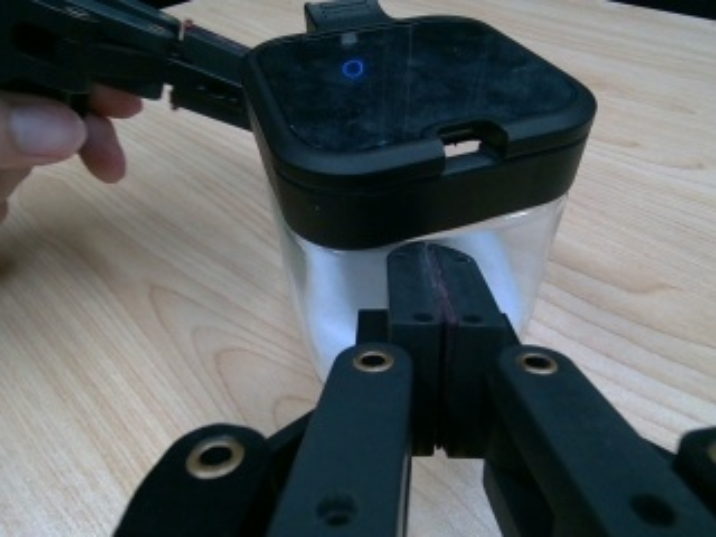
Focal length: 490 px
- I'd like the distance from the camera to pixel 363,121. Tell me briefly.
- Close to 10.3 cm.
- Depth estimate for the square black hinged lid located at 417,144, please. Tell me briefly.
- The square black hinged lid located at 417,144 sits about 9.7 cm away.
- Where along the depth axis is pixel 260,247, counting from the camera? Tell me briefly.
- 20.8 cm.
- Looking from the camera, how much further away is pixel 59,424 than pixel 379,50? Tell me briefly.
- Just about 4.2 cm.
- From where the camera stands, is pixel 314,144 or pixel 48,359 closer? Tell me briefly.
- Going with pixel 314,144.
